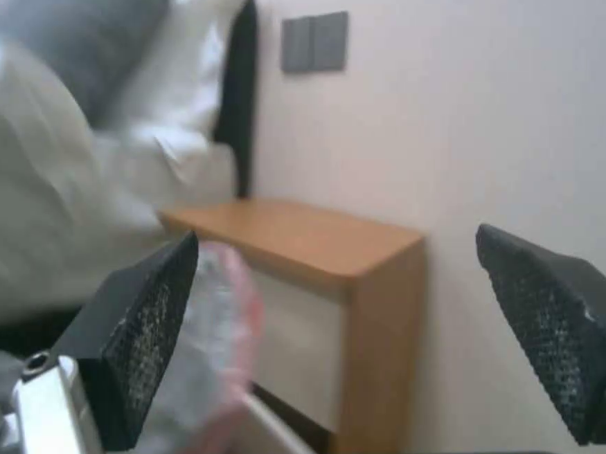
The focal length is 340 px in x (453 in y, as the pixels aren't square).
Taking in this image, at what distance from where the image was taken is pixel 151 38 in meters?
0.535

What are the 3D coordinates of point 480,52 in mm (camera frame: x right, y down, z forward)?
(321, -237, 601)

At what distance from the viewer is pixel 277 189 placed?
861 mm

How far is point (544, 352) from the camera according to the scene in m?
0.088

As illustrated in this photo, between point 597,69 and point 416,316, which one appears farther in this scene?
point 416,316

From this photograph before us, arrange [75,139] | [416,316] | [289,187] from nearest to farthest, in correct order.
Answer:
[75,139]
[416,316]
[289,187]

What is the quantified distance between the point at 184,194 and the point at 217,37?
21.1cm

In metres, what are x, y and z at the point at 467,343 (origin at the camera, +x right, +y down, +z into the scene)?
(0.324, 0.172, 0.649)

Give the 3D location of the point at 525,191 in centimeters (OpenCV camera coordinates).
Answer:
(38.6, -4.6, 57.2)

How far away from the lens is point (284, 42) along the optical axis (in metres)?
0.828

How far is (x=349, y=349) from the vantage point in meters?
0.418

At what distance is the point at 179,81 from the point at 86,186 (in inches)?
7.33

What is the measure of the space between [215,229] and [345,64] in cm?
42.4

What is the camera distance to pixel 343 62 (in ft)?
2.475

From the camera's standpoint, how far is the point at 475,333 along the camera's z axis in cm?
63.9

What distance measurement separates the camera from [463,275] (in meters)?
0.641

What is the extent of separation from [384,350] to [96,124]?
517 mm

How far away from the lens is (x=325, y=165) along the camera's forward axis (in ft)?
2.586

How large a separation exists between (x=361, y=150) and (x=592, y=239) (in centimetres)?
42.3

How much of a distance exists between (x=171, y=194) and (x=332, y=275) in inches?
11.84

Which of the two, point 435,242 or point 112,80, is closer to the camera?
point 112,80

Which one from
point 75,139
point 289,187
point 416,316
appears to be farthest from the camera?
point 289,187

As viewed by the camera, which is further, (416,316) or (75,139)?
(416,316)
